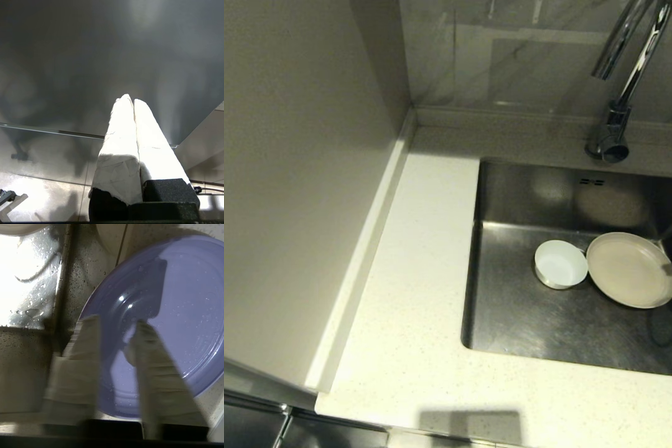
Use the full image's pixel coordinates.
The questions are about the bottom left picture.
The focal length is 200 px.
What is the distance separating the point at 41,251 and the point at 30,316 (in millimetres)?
125

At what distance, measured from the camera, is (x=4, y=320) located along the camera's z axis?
1.228 feet

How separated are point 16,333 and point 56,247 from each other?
0.183 metres

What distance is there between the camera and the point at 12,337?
1.229 feet

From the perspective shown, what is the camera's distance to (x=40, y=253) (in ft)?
1.143

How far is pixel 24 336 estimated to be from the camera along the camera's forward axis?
384 millimetres

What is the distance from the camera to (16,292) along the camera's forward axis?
36.3cm

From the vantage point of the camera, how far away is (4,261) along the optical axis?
0.335 metres

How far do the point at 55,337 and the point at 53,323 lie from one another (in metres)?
0.029

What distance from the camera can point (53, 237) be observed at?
1.129 feet

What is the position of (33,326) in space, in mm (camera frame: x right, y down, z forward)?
(-161, -20, 397)

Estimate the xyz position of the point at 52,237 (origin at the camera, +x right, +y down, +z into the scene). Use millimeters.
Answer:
(-105, -172, 343)

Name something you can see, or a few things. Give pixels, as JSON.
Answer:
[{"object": "lavender plate", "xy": [186, 317]}]

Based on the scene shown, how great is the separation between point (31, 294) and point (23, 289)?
0.016 m

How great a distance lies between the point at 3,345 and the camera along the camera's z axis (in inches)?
13.85
